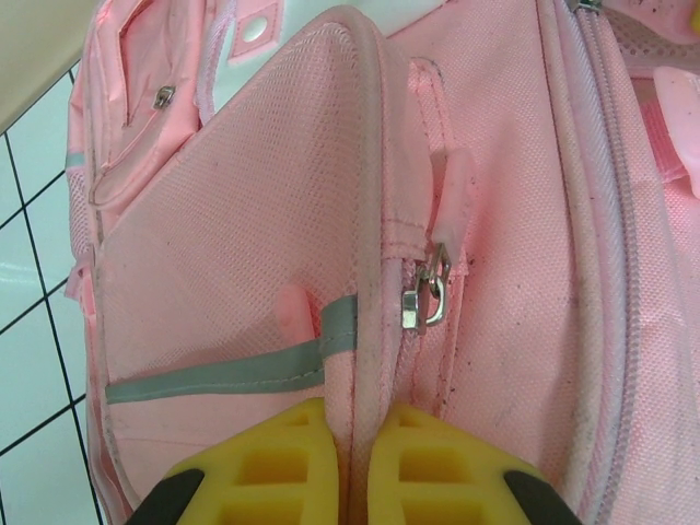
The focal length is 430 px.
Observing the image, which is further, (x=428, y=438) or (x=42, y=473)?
(x=42, y=473)

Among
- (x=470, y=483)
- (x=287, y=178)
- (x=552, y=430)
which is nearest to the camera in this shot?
(x=470, y=483)

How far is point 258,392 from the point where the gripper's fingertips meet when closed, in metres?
0.040

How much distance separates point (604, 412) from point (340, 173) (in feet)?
0.250

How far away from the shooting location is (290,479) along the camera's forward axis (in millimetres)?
72

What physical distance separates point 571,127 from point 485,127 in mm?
21

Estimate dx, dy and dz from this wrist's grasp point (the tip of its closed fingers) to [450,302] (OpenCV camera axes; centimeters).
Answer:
(2.1, -2.6, 0.2)

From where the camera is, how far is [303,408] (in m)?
0.086

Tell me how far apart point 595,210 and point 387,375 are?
0.063 meters

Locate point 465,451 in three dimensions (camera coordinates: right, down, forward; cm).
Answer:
(1.9, 3.0, 6.9)

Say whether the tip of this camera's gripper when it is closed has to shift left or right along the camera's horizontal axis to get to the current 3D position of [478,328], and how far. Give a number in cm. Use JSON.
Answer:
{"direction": "right", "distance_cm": 2.8}

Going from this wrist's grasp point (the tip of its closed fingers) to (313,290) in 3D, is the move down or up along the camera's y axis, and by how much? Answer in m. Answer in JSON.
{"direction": "up", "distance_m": 0.028}

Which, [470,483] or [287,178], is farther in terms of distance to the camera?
[287,178]

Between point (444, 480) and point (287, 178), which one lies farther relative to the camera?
point (287, 178)

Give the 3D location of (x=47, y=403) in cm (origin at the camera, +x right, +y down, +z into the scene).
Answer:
(-24.6, 11.3, 35.1)

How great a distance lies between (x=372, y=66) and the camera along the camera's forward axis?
99 mm

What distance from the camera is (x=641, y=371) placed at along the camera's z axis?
92 millimetres

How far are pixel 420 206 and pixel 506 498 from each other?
0.058 metres

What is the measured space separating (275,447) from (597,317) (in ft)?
0.228

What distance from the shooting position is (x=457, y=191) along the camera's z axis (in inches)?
4.03

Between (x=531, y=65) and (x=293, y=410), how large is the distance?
109mm

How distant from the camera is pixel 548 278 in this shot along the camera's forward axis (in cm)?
9.4

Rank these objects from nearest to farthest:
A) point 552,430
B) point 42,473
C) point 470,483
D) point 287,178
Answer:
point 470,483 < point 552,430 < point 287,178 < point 42,473

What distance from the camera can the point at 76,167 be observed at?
14.74 inches

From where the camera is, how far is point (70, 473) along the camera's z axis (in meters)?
0.328

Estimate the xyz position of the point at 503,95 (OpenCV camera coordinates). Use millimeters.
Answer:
(42, -46, 117)

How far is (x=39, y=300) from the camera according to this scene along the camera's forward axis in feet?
1.234
